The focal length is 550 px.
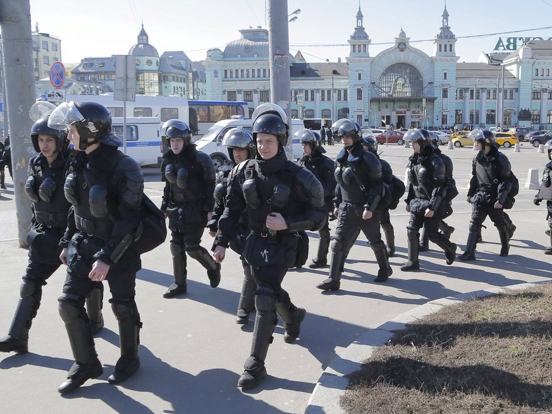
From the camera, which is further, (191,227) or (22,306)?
(191,227)

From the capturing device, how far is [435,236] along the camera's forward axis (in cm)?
718

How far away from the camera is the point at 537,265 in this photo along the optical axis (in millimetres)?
7453

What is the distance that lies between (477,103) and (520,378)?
80.9 meters

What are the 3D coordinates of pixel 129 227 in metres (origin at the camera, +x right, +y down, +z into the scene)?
(-1.02, 0.14, 3.88)

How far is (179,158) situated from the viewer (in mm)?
6119

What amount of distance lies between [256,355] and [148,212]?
1.32 meters

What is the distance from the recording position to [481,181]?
310 inches

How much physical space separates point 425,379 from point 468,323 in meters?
1.19

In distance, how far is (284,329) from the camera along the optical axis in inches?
205

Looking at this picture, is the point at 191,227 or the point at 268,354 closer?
the point at 268,354

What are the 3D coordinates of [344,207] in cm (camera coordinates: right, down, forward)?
(81, 0, 653)

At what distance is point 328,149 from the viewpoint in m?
39.6

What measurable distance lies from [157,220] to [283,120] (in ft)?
4.16

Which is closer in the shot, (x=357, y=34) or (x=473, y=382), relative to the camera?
(x=473, y=382)

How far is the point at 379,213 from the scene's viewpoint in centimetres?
655

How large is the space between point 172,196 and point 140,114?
19.2m

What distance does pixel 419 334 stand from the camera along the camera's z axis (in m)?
4.54

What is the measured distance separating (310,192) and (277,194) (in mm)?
267

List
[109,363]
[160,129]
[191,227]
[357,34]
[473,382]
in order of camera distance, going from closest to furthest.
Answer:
1. [473,382]
2. [109,363]
3. [191,227]
4. [160,129]
5. [357,34]

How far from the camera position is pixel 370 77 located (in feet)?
257

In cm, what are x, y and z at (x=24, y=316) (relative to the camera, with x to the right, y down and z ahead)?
(-206, 90, 457)

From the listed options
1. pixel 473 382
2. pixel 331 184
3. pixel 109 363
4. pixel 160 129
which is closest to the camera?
pixel 473 382
